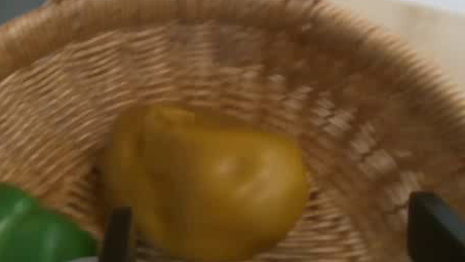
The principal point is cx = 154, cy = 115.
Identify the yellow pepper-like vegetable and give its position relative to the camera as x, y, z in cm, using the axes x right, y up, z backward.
(1.9, -2.5, -23.5)

